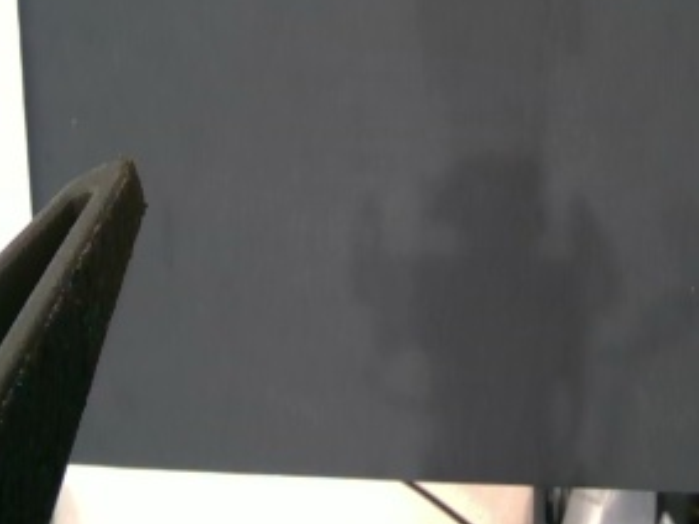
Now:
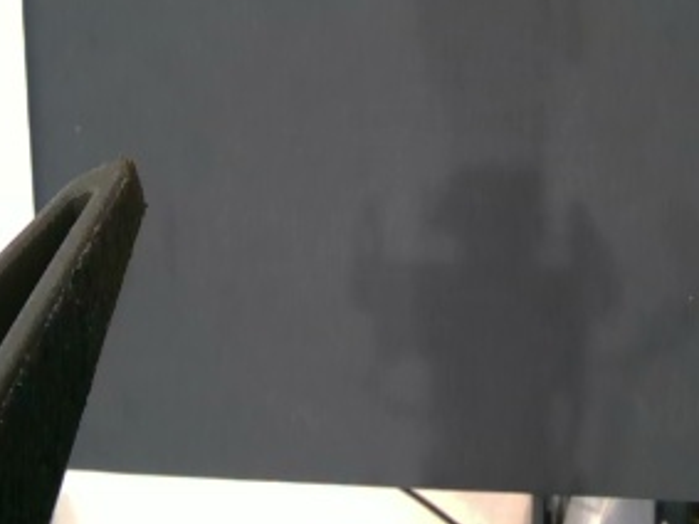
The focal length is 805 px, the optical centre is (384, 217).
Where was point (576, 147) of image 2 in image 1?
[576, 138]
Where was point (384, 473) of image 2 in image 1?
[386, 465]
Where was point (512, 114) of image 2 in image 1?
[511, 106]
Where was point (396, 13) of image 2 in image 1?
[394, 4]
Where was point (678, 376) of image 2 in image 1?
[679, 368]
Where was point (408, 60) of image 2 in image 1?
[407, 52]
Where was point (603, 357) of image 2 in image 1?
[604, 348]
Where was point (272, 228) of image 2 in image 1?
[271, 222]
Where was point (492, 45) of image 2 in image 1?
[491, 36]
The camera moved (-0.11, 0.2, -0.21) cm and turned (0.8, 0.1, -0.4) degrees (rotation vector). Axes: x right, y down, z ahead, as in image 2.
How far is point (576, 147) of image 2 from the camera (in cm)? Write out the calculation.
In image 1: (576, 138)
Lens distortion: small
Without the rotation = (576, 138) rotated by (-0.8, -0.1, 0.4) degrees = (575, 151)
Parallax in y = 151 − 147 = 4 px, too small to triangulate
Estimated depth ≈ 42.5 cm
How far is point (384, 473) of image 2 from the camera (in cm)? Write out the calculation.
In image 1: (386, 465)
Lens distortion: small
Without the rotation = (386, 465) rotated by (-0.8, -0.1, 0.4) degrees = (383, 477)
Parallax in y = 477 − 473 = 4 px, too small to triangulate
Estimated depth ≈ 45.0 cm
